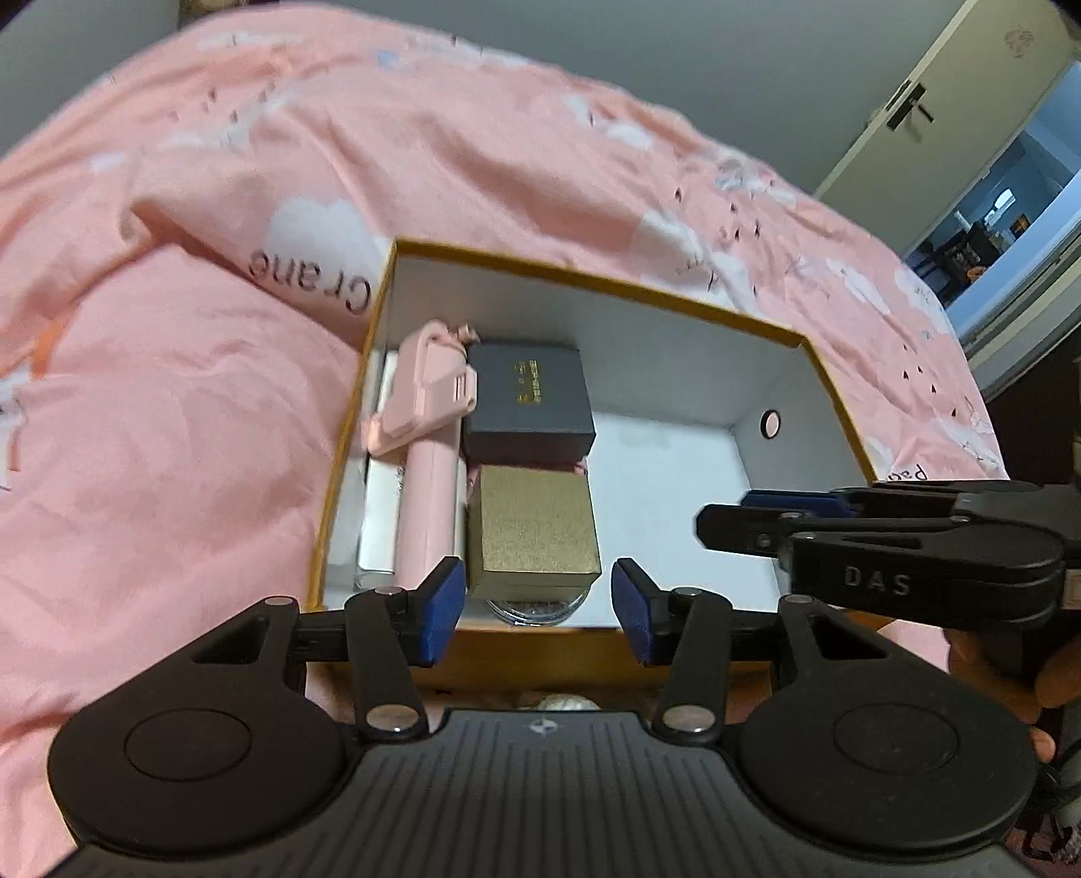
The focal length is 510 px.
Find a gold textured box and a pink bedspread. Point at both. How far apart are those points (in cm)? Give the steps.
Gold textured box: at (531, 519), depth ≈ 24.2 cm
Pink bedspread: at (196, 227), depth ≈ 23.0 cm
Offset across the image ≈ 26.4 cm
Depth offset = 24.2 − 23.0 = 1.2 cm
Total distance = √(offset across the image² + depth offset²) = √(26.4² + 1.2²) = 26.4 cm
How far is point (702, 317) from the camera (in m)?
0.316
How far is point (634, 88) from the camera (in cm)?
145.8
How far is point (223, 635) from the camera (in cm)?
7.5
